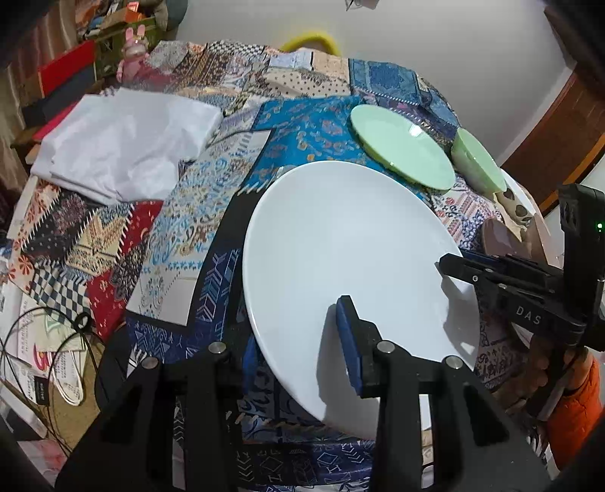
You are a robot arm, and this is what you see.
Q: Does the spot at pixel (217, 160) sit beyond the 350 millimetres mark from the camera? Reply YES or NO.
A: NO
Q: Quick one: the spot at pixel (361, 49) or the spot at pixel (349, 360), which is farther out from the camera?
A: The farther one is the spot at pixel (361, 49).
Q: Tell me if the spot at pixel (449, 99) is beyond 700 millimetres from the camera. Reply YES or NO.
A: YES
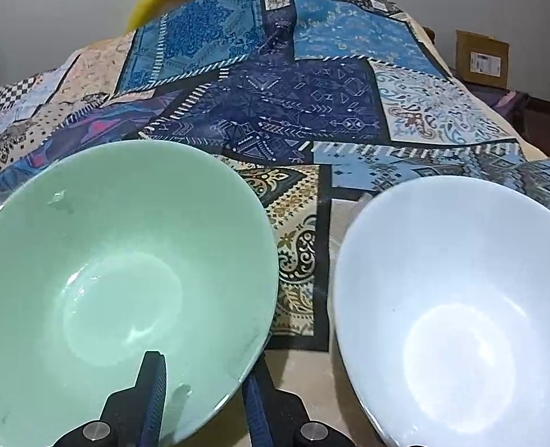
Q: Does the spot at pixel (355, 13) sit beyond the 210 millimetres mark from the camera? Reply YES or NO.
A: YES
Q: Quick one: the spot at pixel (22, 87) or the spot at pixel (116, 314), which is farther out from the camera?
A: The farther one is the spot at pixel (22, 87).
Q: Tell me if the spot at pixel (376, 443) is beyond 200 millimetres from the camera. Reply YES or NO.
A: NO
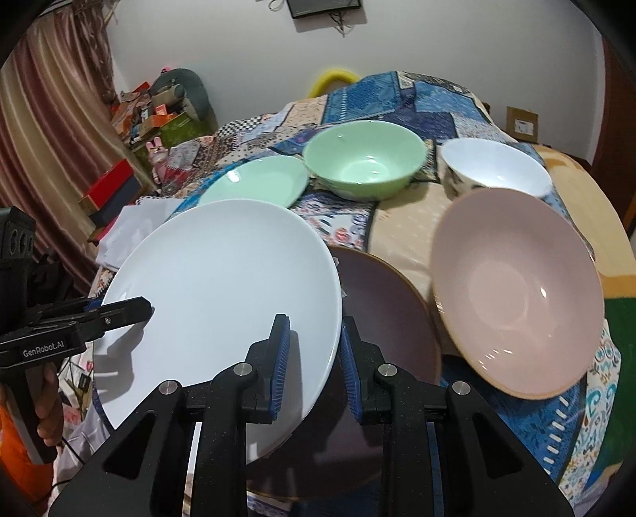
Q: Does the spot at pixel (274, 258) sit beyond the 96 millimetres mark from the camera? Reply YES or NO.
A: YES
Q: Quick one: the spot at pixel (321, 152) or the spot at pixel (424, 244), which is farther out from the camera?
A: The farther one is the spot at pixel (321, 152).
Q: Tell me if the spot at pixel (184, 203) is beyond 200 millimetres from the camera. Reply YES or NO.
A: YES
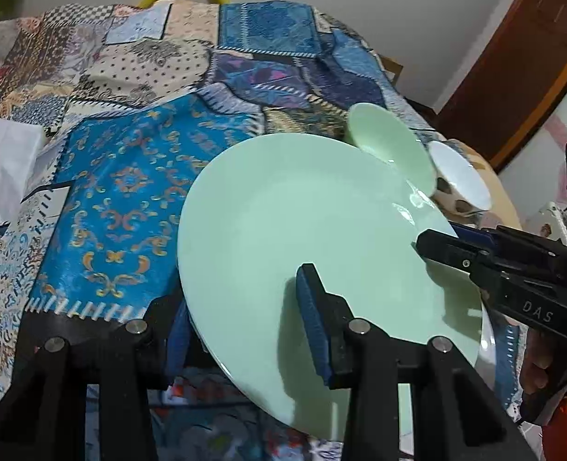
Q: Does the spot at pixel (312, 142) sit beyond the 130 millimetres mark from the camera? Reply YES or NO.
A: YES
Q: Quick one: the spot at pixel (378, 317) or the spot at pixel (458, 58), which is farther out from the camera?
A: The farther one is the spot at pixel (458, 58).
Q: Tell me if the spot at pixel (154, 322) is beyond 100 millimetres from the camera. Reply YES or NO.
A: NO
